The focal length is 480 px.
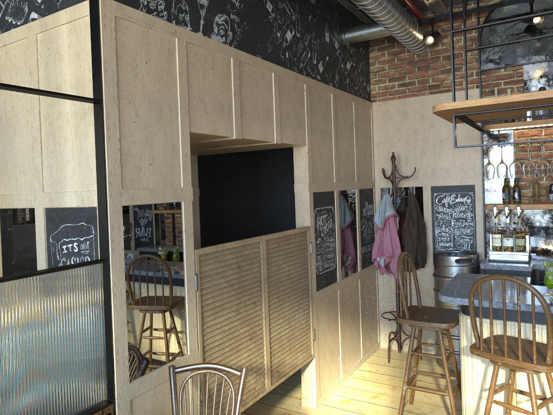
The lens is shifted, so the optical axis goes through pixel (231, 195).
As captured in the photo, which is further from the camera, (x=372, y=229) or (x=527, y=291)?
(x=372, y=229)

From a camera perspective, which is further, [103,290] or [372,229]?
[372,229]

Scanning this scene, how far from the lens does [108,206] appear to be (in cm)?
199

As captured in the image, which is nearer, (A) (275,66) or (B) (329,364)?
(A) (275,66)

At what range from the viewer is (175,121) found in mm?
2358

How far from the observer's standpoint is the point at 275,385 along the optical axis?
3.10 metres

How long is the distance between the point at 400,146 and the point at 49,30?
11.9 feet

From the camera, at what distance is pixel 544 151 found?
161 inches

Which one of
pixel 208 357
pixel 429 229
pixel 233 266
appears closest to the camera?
pixel 208 357

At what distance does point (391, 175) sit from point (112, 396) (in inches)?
134

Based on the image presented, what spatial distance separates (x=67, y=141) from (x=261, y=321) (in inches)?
64.3

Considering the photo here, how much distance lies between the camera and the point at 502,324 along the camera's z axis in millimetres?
2896

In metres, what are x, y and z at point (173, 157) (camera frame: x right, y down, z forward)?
(-0.28, -0.19, 2.34)

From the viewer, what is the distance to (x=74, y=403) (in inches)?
73.8

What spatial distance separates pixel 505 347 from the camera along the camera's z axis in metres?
2.50

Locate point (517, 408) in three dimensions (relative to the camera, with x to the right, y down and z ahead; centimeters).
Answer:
(152, 113, 252)

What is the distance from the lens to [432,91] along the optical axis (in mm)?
4576

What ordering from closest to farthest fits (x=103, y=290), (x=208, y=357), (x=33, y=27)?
(x=103, y=290)
(x=33, y=27)
(x=208, y=357)

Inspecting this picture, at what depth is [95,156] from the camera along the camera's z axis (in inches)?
79.6

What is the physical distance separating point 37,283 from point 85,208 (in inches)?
17.0

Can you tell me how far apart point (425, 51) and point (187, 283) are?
139 inches

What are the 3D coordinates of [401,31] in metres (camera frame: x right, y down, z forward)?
(1.40, -1.35, 3.91)

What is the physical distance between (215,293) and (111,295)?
0.74 m
